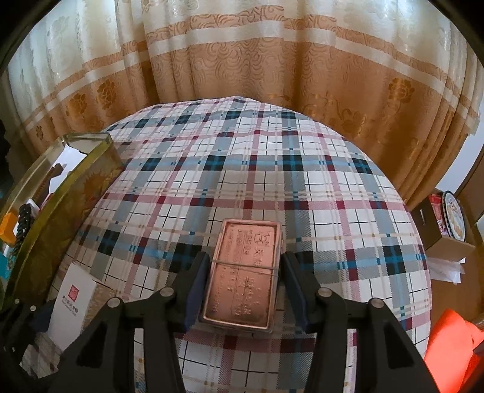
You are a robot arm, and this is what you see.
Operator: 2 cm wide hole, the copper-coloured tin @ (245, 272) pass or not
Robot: no
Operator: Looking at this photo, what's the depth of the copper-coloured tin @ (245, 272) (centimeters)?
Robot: 10.5
